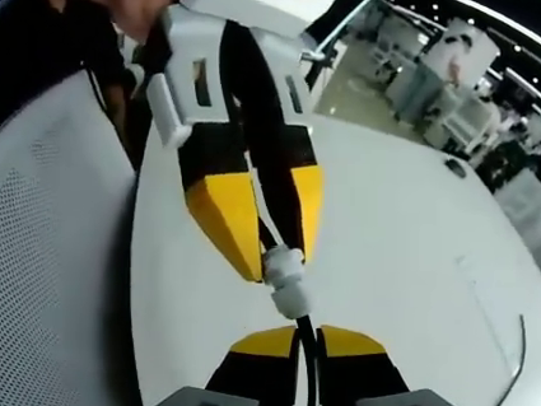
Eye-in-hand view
**From where the camera sits, does the spot at (511,94) lie nearer than the gland located at (284,274)? Answer yes or no.**
No

**Range to the spot at (470,42)?**
3.0 m

**What's the range from the camera to the spot at (157,261)?**
0.3 m

**Does the spot at (494,97) lie beyond 1.9 m of the camera? Answer yes or no.**
Yes

**Along the camera's depth axis, how much farther is the spot at (367,35) than the spot at (339,358)?**
4.2 m

**Distance of the spot at (455,38) from the lens?**
3.2 m

